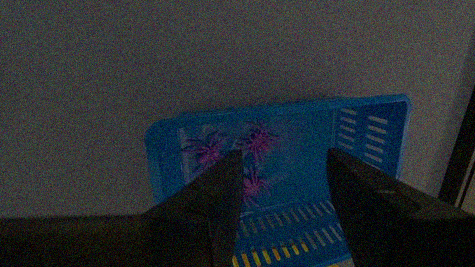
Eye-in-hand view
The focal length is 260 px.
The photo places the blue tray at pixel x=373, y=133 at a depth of 18.3 cm.
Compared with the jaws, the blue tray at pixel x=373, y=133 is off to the right.
